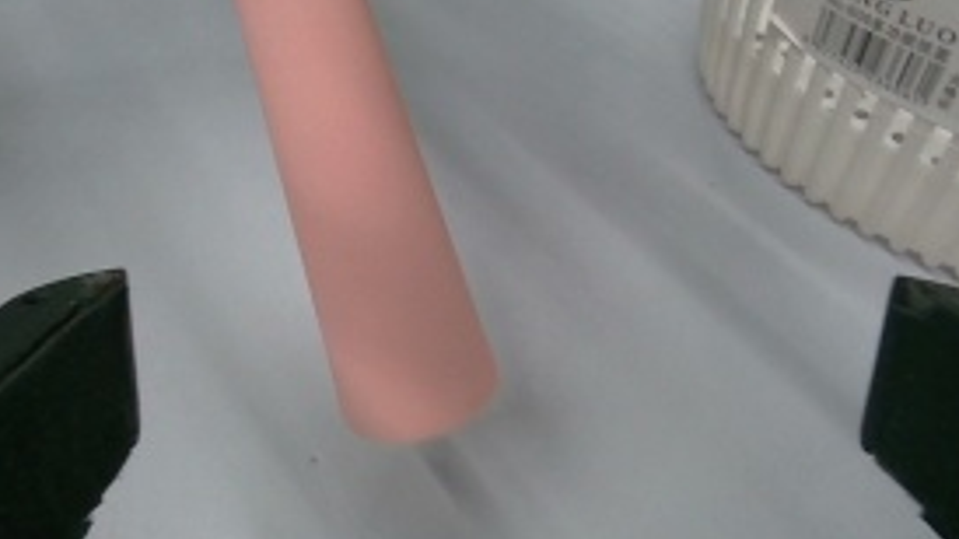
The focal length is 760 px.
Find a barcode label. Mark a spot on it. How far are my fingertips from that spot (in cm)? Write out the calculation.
Where the fingertips would meet: pixel (482, 282), depth ≈ 11.2 cm
Barcode label: pixel (869, 47), depth ≈ 15.3 cm
Ahead = object depth - fingertip depth = 15.3 - 11.2 = 4.1 cm
Right of the fingertips ≈ 8.2 cm
Down from the fingertips ≈ -4.5 cm
Straight-line distance = √(ahead² + right² + down²) = √(4.1² + 8.2² + (-4.5)²) = 10.2 cm
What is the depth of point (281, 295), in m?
0.197
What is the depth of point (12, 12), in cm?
29.4
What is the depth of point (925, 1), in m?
0.139
